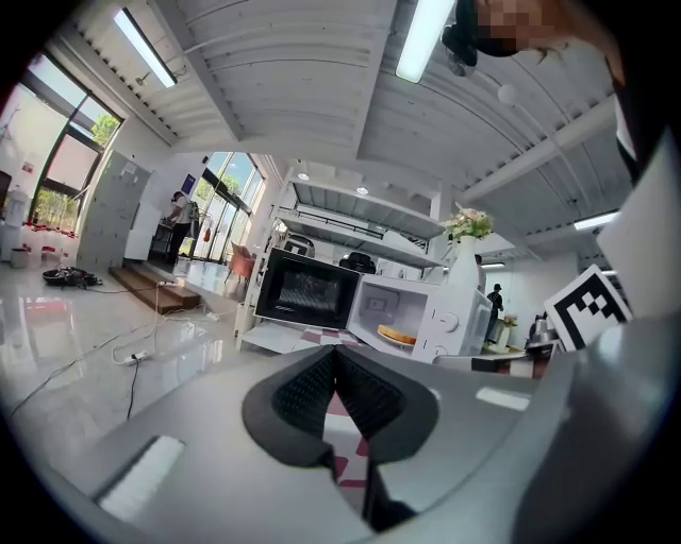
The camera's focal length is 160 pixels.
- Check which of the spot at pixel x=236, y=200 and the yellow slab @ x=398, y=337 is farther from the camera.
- Between the spot at pixel x=236, y=200 and the yellow slab @ x=398, y=337, the greater distance from the camera belongs to the spot at pixel x=236, y=200.
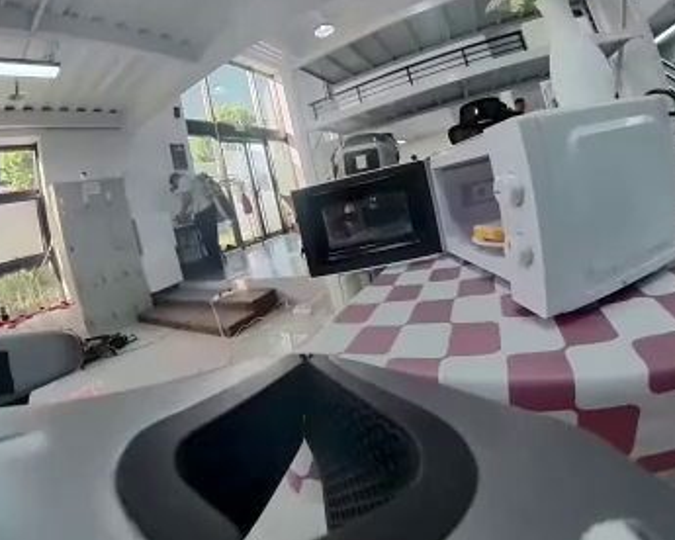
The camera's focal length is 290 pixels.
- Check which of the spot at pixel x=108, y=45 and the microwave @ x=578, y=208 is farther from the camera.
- Between the spot at pixel x=108, y=45 and the microwave @ x=578, y=208, the greater distance from the camera belongs to the spot at pixel x=108, y=45.
